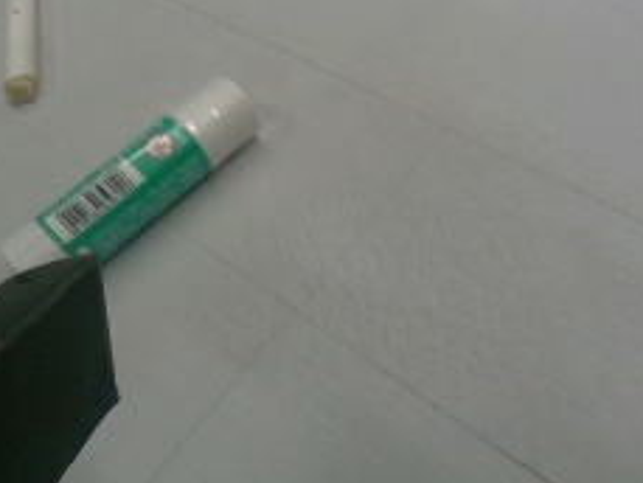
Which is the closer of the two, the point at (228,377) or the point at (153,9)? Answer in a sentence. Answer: The nearer to the camera, of the point at (228,377) and the point at (153,9), is the point at (228,377).
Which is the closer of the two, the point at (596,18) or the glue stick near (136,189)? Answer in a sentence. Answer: The nearer to the camera, of the point at (596,18) and the glue stick near (136,189), is the glue stick near (136,189).
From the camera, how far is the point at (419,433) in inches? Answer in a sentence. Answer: From the viewpoint of this photo, the point at (419,433) is 7.0 inches away.
